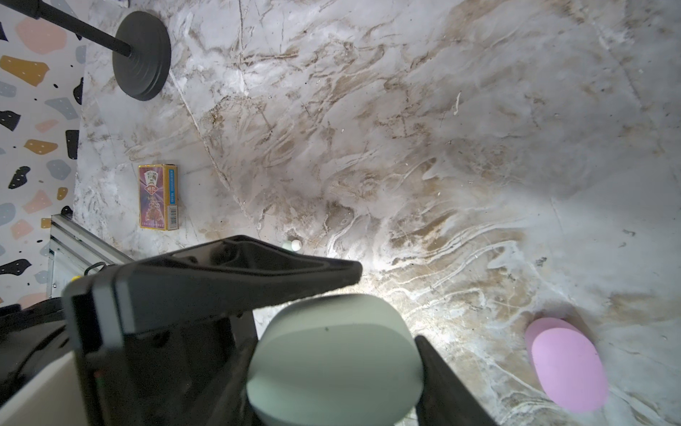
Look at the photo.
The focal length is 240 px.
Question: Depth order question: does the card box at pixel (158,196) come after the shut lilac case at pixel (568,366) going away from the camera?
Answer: yes

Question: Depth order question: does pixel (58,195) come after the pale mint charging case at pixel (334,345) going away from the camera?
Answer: yes

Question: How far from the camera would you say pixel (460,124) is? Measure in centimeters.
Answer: 22.1 centimeters.

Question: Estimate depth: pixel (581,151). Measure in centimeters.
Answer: It's 19.3 centimeters away.

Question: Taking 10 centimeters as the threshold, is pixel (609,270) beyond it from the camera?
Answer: yes

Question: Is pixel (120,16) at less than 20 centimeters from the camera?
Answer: no

